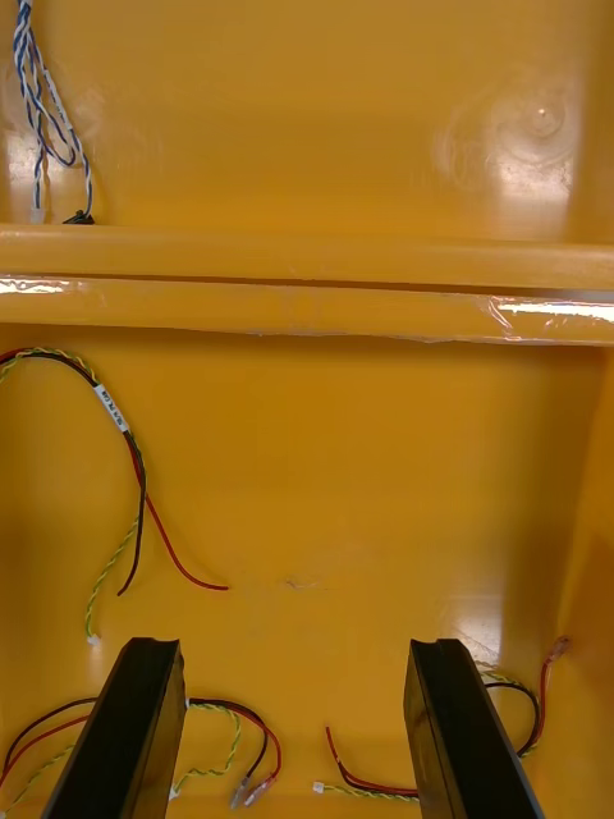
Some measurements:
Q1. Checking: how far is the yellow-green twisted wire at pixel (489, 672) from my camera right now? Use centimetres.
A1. 27.8 cm.

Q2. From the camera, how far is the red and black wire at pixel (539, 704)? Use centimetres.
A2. 28.3 cm.

